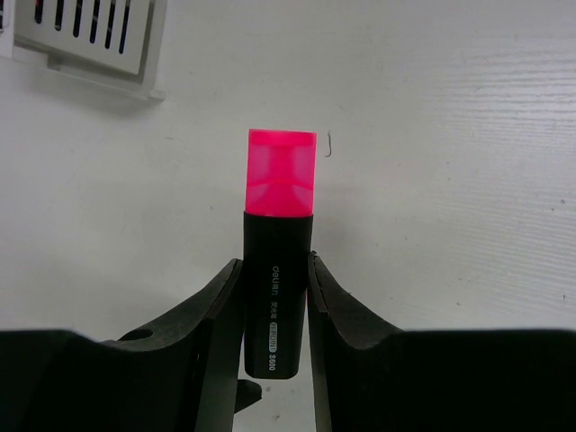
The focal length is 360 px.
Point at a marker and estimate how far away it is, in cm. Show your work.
Position in the image: (278, 235)
Edges: (272, 378), (282, 131)
Size in pixels = sqrt((282 - 272)**2 + (378 - 131)**2) = 247 px
True size ~ 10.3 cm
Depth = focal length * true size / size in pixels = 360 * 10.3 / 247 = 15.0 cm
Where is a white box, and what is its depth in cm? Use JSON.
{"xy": [90, 37], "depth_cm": 26.5}
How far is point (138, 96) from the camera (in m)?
0.348
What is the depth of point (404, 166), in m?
0.250
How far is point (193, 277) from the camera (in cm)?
34.6
